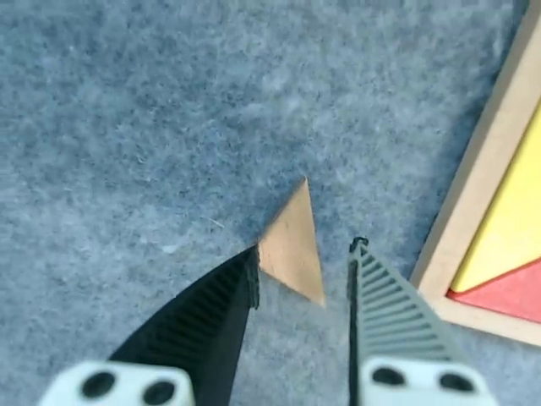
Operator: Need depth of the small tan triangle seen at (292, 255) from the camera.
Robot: 13.2cm
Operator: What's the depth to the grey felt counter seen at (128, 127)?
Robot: 12.8cm
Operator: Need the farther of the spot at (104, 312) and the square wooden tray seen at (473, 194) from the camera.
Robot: the spot at (104, 312)
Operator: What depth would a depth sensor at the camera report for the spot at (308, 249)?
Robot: 13.3cm
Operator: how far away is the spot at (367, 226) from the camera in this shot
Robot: 13.4cm
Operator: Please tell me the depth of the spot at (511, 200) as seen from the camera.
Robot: 11.7cm
